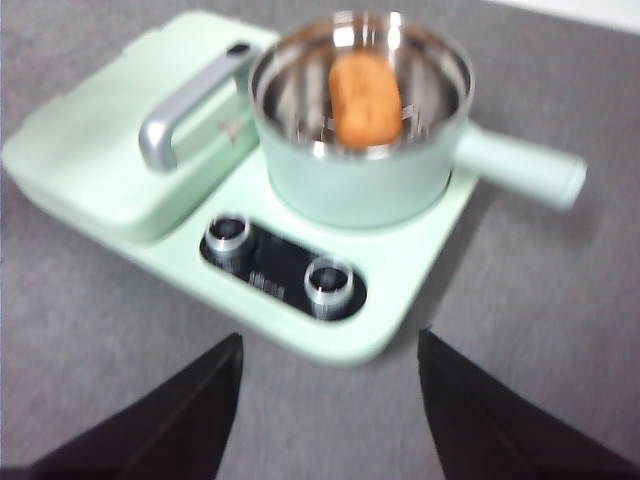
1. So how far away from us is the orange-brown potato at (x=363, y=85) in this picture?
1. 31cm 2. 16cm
1. 31cm
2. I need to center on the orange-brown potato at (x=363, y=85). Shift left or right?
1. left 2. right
2. right
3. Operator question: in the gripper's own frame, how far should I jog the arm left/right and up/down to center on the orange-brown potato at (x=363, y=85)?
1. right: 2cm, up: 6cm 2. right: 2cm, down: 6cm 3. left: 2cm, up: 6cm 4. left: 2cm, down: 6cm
1. right: 2cm, up: 6cm
